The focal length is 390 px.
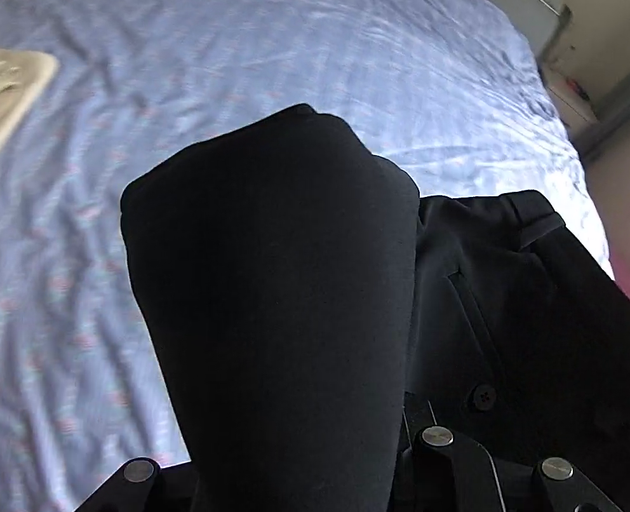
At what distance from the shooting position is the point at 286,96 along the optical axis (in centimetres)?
63.3

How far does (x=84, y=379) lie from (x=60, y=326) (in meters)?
0.066

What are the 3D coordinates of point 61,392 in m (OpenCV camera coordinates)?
(-0.276, 0.144, 0.336)

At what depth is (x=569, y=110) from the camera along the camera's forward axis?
5.619ft

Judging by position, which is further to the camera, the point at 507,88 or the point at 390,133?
the point at 507,88

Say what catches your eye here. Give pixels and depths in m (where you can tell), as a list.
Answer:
- black pants [287, 291]
- button [481, 394]
- bed [223, 23]: 0.671 m

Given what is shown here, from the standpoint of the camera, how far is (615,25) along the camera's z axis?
4.636ft

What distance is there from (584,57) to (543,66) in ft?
1.064

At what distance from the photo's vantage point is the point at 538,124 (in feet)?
3.517

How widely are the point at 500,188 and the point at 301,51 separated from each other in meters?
0.515

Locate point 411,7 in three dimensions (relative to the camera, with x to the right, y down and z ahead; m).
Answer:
(0.296, -0.811, 1.053)

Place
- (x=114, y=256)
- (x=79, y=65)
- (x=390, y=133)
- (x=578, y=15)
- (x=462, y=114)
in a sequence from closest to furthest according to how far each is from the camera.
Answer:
(x=114, y=256), (x=79, y=65), (x=390, y=133), (x=462, y=114), (x=578, y=15)

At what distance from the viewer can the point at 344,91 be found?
2.301 ft

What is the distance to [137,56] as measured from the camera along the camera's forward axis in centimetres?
55.3

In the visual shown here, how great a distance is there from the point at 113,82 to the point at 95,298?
1.153 ft

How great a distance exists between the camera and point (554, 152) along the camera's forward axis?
3.359ft

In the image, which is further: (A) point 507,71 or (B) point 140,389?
(A) point 507,71

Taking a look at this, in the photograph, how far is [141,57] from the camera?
0.555 m
